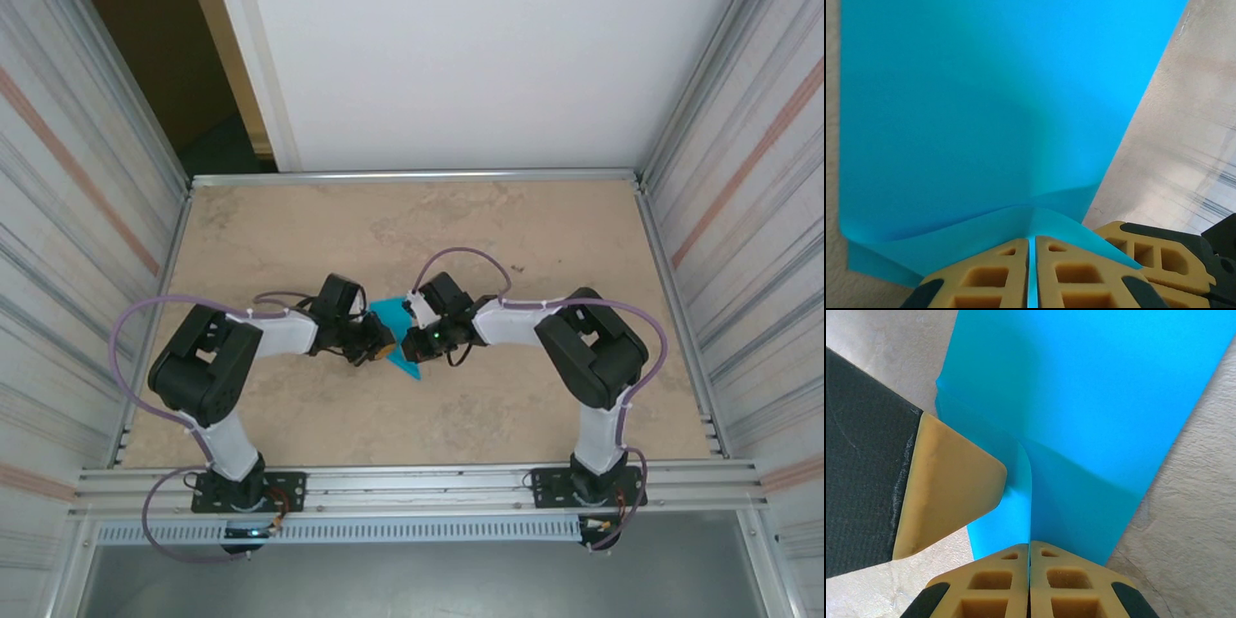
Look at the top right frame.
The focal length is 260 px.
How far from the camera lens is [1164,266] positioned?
0.376 feet

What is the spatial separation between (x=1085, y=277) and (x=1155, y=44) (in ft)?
0.294

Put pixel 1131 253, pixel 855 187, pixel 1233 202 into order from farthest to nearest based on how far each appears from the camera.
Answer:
pixel 1233 202 > pixel 1131 253 > pixel 855 187

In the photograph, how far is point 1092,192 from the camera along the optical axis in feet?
0.403

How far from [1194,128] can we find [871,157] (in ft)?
0.748

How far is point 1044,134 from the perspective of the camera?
7.7 cm

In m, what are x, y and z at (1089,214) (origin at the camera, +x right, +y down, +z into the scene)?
(0.031, 0.031, 0.134)

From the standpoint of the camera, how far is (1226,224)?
12.9cm

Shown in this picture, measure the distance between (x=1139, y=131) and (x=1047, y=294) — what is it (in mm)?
98

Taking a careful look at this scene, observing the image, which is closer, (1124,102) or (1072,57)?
(1072,57)

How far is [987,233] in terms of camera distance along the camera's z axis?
76 millimetres

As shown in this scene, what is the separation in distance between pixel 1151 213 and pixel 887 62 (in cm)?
25.1

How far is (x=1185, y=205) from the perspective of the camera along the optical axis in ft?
1.267

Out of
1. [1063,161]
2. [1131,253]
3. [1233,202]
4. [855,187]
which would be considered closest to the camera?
[855,187]

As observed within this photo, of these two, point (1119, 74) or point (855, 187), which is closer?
point (855, 187)

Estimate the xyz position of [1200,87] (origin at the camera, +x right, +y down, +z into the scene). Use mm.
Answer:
(111, -43, 168)

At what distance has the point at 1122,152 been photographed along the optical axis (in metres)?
0.127

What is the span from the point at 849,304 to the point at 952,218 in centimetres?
2.9

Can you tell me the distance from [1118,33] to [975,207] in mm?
69

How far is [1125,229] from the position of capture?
0.122m

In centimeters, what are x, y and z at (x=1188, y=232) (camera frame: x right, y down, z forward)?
(37.7, 18.8, 61.6)

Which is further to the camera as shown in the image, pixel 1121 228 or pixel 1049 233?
pixel 1121 228

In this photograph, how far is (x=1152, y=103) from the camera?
0.125m
